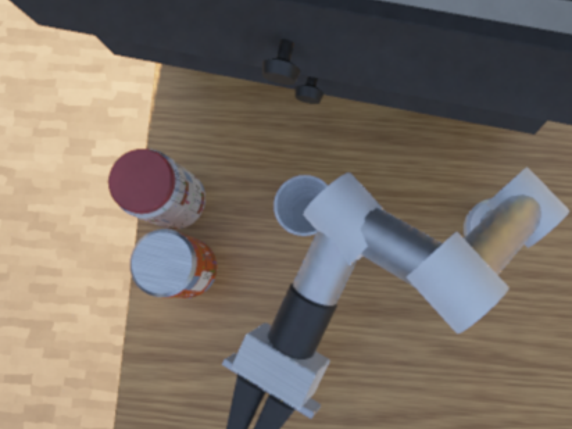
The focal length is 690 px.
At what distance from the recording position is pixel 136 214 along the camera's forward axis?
75.6 centimetres

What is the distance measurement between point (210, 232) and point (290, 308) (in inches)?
12.78

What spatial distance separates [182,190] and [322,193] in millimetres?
269

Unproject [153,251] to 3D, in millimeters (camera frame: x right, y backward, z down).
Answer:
(-143, -763, 40)

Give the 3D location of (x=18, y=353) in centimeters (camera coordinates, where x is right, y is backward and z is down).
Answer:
(-62.9, -169.1, 32.7)

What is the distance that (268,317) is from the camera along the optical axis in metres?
0.848

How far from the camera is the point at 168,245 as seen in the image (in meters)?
0.762

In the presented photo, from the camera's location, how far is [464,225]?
82.3 cm

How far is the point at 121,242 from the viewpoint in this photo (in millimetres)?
1696

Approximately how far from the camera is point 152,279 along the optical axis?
2.490ft

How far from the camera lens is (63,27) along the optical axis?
57.8 cm

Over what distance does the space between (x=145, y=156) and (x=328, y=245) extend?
28.1 centimetres

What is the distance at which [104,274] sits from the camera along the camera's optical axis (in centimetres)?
169.1

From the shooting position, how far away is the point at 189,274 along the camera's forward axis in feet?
2.477

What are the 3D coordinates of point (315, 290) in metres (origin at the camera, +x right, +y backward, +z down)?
(0.024, -0.558, 0.062)
